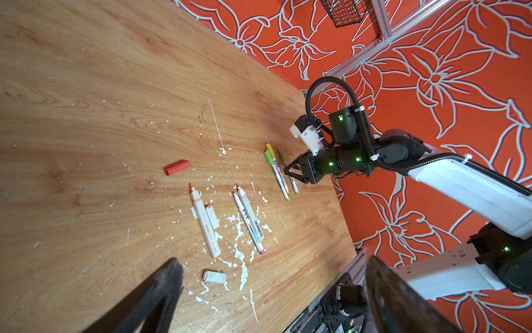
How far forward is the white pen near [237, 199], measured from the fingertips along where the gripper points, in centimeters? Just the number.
24.9
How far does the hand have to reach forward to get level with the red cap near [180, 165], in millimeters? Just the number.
216
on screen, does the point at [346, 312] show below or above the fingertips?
below
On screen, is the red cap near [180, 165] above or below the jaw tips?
above
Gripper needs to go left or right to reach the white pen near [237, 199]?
left
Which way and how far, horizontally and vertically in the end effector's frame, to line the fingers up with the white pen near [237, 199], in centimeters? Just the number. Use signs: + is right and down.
-6.4, 15.2
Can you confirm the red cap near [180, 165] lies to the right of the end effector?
no
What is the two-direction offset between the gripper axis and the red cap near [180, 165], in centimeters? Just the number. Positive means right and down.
-14.7, 6.0
